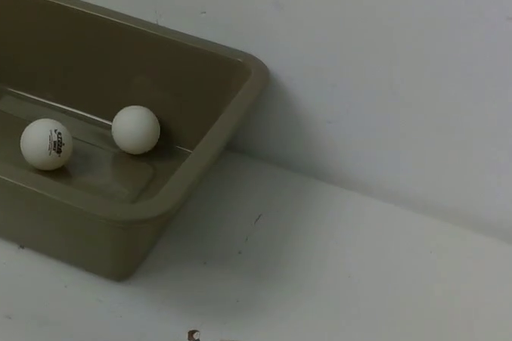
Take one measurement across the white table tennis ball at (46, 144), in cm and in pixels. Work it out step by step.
Actual span ≈ 4.0 cm
Opposite edges: (20, 144), (72, 144)
Span in pixels = 72 - 20 = 52 px
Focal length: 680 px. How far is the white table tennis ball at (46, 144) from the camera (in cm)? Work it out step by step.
Depth = focal length · actual span / span in pixels = 680 · 4.0 / 52 = 52.3 cm
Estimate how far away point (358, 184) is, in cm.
57.9
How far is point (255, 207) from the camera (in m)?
0.546
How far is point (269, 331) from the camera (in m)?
0.452
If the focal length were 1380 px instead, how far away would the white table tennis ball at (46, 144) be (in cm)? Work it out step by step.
Depth = focal length · actual span / span in pixels = 1380 · 4.0 / 52 = 106.2 cm
